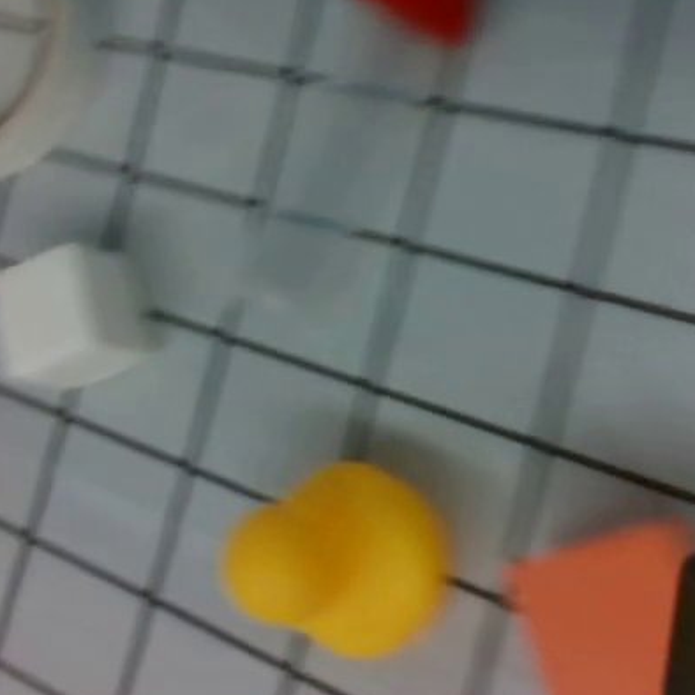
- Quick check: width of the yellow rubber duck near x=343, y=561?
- 5.3 cm
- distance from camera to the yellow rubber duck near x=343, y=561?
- About 26.2 cm from the camera.
